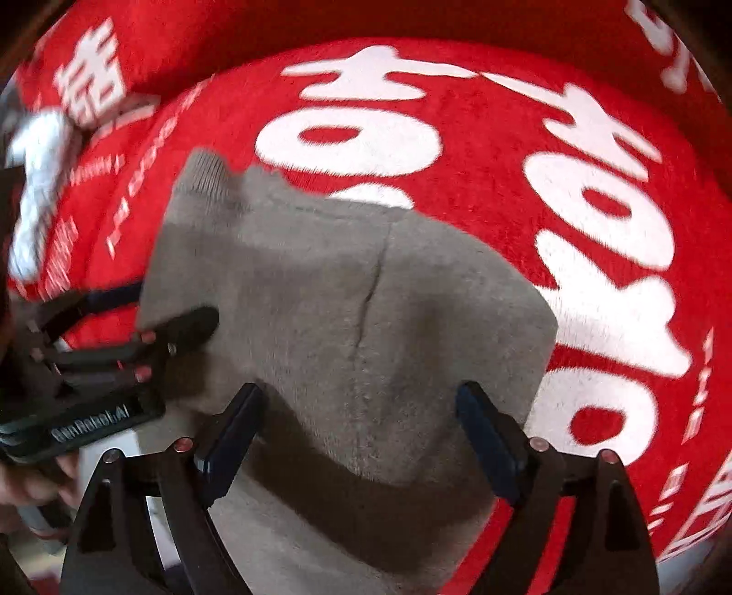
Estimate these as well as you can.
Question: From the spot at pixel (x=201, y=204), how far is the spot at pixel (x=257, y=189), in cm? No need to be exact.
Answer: around 3 cm

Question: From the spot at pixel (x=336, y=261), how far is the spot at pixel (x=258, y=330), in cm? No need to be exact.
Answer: around 5 cm

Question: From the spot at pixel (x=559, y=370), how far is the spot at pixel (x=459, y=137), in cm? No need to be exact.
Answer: around 15 cm

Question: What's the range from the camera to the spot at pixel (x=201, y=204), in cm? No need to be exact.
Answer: around 12 cm

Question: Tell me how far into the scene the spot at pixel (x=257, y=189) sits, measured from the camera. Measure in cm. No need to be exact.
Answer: around 14 cm

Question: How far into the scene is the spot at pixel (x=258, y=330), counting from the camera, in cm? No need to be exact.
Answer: around 13 cm

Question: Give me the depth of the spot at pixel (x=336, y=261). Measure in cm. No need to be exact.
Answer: around 13 cm

